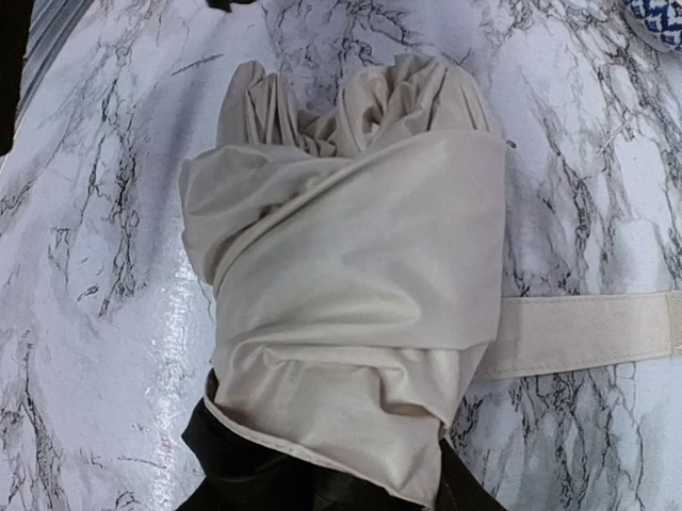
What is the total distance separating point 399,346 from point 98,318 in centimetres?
12.8

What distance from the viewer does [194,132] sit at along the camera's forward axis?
152 mm

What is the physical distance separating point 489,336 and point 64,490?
0.178 m

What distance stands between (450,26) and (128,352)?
225 millimetres

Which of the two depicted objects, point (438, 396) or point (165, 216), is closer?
point (438, 396)

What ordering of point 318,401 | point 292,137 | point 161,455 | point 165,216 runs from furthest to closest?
point 165,216 → point 161,455 → point 292,137 → point 318,401

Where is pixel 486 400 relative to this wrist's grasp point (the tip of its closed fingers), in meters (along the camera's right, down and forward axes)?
(0.055, 0.002, 0.026)

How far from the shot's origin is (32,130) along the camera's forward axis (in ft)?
0.524

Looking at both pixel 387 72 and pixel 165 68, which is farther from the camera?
pixel 165 68

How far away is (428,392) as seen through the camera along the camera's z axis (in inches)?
2.38

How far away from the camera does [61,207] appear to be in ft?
0.473

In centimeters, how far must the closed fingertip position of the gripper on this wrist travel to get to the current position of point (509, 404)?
7.0

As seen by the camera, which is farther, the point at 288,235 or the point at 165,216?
the point at 165,216

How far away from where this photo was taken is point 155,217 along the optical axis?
14.1cm

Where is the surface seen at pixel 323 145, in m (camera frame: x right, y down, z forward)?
(-0.002, -0.028, 0.093)

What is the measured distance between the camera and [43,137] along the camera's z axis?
157 mm

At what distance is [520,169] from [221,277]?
133mm

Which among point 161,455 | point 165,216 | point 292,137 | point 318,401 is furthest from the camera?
point 165,216

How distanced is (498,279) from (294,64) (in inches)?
5.55

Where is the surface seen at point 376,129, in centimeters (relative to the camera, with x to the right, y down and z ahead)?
(1.1, -3.0, 8.6)

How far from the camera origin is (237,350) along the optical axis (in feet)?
0.216

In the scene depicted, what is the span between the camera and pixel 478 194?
7.4 centimetres

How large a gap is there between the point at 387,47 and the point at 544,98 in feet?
0.280

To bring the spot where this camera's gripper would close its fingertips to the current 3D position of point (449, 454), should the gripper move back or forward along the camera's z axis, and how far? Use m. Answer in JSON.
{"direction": "back", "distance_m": 0.021}

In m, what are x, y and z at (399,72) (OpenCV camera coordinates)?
(0.019, -0.051, 0.095)

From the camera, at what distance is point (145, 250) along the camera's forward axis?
137 millimetres

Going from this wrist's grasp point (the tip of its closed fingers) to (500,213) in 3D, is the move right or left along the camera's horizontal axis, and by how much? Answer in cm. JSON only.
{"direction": "right", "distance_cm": 3.8}
